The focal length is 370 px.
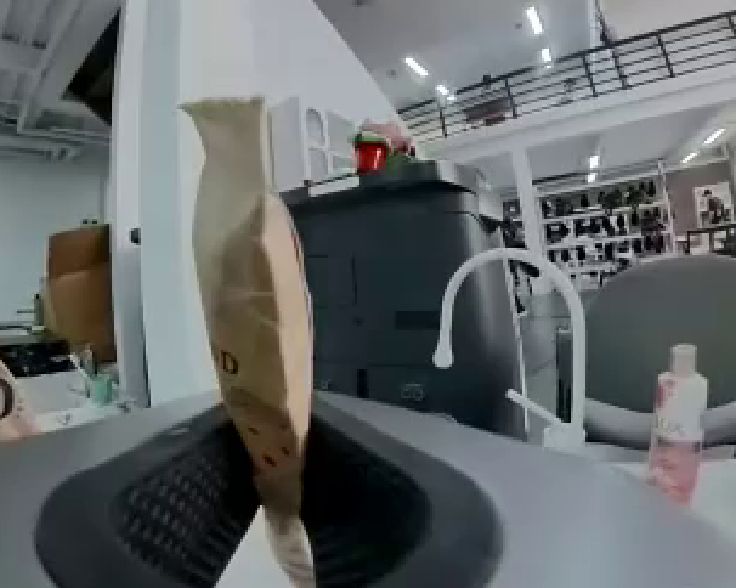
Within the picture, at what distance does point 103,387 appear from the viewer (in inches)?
34.14

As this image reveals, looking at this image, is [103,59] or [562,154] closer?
[103,59]

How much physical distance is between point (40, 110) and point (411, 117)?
5625 millimetres

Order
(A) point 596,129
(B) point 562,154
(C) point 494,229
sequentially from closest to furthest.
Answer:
(C) point 494,229, (A) point 596,129, (B) point 562,154

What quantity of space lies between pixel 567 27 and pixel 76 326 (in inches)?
271.32

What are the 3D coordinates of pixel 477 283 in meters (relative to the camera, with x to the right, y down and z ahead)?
(0.232, -0.019, 0.796)

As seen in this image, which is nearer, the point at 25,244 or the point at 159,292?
the point at 159,292

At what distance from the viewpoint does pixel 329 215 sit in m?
0.87

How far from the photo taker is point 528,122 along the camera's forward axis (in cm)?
496.3

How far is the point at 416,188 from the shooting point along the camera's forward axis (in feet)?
2.55

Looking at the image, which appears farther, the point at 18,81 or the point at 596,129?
the point at 596,129

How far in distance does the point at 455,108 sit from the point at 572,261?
3108 millimetres

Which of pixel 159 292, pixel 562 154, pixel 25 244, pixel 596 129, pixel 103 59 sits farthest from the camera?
pixel 562 154

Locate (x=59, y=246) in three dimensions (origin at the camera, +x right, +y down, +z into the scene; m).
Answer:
(-1.367, -0.151, 1.283)

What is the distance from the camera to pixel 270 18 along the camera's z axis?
2.15 m

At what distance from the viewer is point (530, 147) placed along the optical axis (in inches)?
197.66

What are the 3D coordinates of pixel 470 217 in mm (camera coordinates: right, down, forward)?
(224, -159, 794)

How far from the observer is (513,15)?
4.54m

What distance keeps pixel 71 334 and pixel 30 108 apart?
8.173 feet

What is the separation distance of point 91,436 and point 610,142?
6.41 meters

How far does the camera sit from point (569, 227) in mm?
5479

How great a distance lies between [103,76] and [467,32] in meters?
5.32

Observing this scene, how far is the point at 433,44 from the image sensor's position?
5233mm
